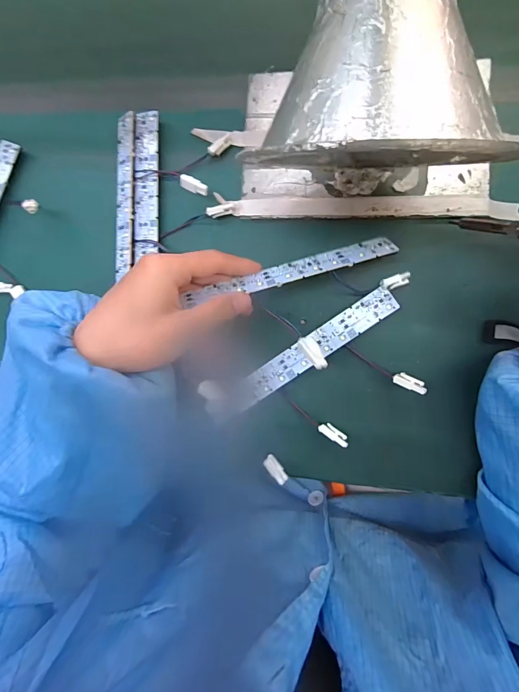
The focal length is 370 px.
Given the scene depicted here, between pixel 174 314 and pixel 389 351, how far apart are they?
0.196 m

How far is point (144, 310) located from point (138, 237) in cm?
13.6

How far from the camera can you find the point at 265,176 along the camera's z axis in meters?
0.332

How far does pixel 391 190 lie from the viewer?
0.317 meters

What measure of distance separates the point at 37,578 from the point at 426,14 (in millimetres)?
444

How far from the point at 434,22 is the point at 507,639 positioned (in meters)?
0.413

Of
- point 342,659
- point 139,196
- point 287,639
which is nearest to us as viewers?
point 287,639

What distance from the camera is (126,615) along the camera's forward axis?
0.321m

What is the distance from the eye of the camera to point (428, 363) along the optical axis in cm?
32.9

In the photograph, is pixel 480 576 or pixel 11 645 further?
pixel 480 576

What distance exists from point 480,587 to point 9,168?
23.56 inches

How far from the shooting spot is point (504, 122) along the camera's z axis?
0.313m

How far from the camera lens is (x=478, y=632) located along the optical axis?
30.4 centimetres

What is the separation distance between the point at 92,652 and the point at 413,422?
0.973ft

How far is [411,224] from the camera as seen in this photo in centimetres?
31.6

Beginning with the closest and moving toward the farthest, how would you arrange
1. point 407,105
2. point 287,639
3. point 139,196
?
point 407,105
point 287,639
point 139,196

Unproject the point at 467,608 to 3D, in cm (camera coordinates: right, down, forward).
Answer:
(17.2, 21.0, 32.8)

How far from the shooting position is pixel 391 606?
35.4 centimetres

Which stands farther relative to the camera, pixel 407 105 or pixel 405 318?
pixel 405 318

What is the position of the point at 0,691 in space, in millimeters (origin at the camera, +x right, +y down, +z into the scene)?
(-154, 200, 247)

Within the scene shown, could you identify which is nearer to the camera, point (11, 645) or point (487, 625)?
point (11, 645)

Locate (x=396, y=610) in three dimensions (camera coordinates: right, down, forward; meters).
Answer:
(0.120, 0.227, 0.351)

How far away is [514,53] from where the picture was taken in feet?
1.101
